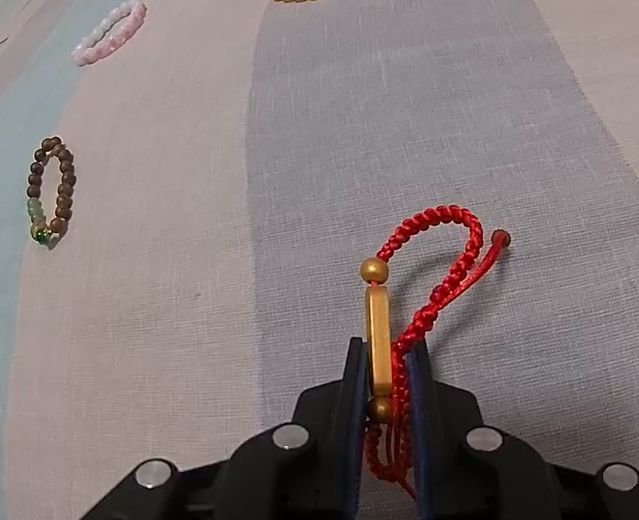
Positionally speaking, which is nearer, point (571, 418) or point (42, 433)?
point (571, 418)

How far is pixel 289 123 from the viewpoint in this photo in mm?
189

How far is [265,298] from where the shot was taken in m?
0.157

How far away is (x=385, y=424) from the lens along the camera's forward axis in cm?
10.9

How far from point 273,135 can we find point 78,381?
13.8 centimetres

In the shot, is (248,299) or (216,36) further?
(216,36)

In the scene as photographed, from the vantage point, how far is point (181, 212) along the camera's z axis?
18.5cm

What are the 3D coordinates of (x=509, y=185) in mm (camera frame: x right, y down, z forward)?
(67, -27, 146)

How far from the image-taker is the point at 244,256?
0.546 ft

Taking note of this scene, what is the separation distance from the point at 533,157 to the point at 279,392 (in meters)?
0.124

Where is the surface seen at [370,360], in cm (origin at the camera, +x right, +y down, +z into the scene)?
(1.3, 2.6, 11.1)

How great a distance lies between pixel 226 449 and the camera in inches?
5.42

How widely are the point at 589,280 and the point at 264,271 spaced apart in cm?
11.3

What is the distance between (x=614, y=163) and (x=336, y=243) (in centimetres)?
11.0

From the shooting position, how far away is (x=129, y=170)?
210mm

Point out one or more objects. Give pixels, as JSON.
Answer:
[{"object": "red cord bracelet", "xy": [437, 237]}]

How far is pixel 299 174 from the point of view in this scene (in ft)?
0.574

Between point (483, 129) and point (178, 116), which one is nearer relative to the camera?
point (483, 129)
